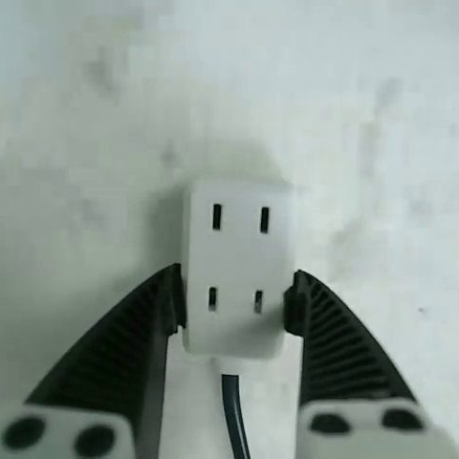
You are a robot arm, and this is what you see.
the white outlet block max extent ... 5 centimeters
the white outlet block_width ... 3 centimeters
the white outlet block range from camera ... 12 centimeters
